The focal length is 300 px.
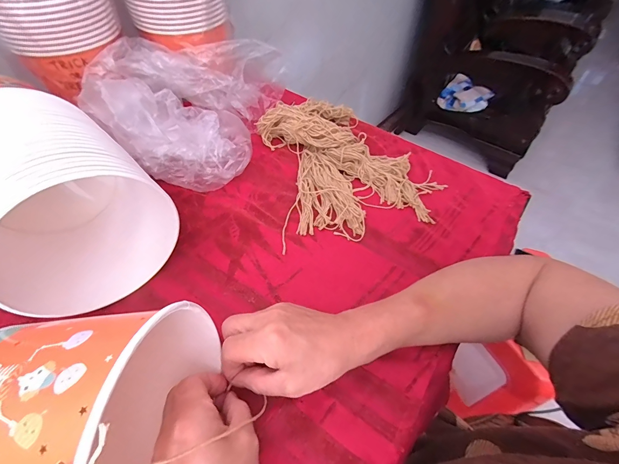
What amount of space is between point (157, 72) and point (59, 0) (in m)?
0.142

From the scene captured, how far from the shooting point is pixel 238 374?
268mm

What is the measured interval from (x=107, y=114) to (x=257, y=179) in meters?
0.208

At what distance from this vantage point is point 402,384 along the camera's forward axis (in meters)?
0.299

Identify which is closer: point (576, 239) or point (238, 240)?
point (238, 240)

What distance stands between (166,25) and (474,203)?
57.5cm

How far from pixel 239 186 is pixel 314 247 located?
16.1 cm

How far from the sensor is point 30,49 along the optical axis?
44.0cm

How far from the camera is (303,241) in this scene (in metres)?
0.407

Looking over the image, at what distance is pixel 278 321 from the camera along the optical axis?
258 mm

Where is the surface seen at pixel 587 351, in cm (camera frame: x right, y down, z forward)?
(21.1, 9.1, 23.1)

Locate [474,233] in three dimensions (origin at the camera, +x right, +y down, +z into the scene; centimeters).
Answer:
(22.6, 0.3, 41.6)

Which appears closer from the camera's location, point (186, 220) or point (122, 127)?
point (122, 127)

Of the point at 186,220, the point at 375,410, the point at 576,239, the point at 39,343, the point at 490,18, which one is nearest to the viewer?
the point at 39,343

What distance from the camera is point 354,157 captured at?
473mm

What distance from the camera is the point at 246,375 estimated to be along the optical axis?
265 mm

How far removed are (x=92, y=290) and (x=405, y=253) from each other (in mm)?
377

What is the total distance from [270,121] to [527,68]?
1.434 meters

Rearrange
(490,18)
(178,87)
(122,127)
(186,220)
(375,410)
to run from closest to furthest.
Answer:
(375,410) < (122,127) < (186,220) < (178,87) < (490,18)

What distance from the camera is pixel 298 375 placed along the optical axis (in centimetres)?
25.0

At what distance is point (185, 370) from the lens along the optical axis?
28.0 cm

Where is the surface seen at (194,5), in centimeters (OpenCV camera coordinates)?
(-18.5, -36.3, 48.7)

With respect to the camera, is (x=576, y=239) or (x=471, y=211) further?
(x=576, y=239)
